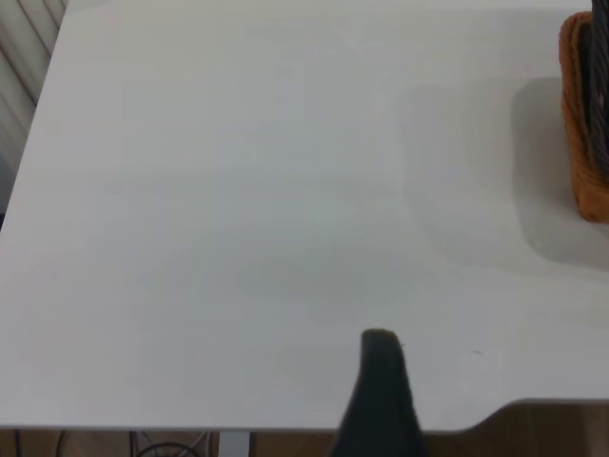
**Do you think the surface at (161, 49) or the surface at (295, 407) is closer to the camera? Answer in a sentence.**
Of the surface at (161, 49) and the surface at (295, 407), the camera is closer to the surface at (295, 407).

